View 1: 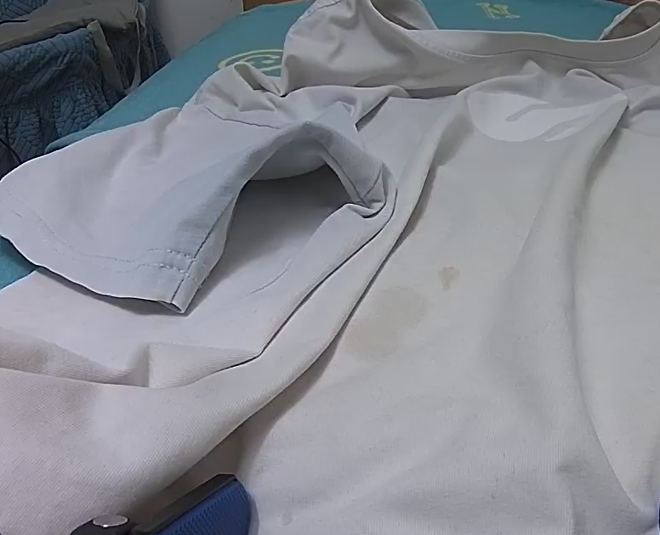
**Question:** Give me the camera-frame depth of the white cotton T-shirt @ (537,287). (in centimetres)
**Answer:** ~19.1 cm

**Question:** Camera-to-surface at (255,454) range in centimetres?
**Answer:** ~15.5 cm

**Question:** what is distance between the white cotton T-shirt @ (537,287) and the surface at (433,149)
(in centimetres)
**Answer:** ~12.4 cm

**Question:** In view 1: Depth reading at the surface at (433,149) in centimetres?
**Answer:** ~29.7 cm

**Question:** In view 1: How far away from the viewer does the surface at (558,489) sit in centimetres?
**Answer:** ~12.8 cm

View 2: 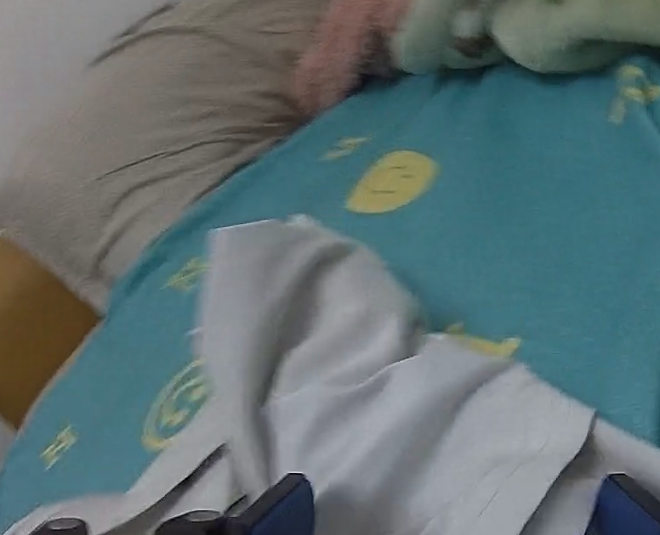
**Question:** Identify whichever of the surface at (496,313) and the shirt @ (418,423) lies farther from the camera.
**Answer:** the surface at (496,313)

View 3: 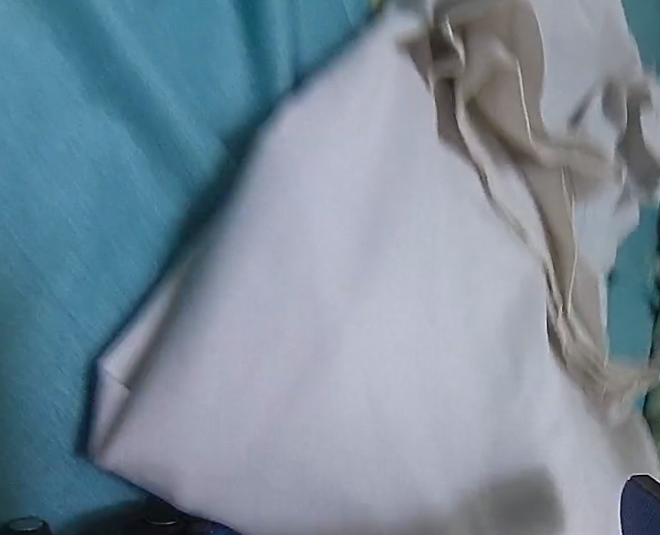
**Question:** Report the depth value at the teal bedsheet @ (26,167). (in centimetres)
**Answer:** ~11.6 cm

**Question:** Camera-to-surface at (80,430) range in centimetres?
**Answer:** ~11.8 cm

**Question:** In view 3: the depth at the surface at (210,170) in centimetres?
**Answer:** ~14.6 cm

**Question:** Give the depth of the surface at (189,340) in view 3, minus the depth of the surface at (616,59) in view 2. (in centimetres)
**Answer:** -23.7 cm

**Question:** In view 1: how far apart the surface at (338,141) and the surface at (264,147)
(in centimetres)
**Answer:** ~3.0 cm

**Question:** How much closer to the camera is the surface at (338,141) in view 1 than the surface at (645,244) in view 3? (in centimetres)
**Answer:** 39.7 cm

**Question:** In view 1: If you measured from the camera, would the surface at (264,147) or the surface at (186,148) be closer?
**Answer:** the surface at (264,147)

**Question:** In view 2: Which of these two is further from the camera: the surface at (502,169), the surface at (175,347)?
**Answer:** the surface at (175,347)

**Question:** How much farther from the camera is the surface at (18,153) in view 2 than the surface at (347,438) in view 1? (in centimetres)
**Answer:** 63.8 cm

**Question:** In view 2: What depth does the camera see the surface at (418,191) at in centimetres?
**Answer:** ~40.9 cm

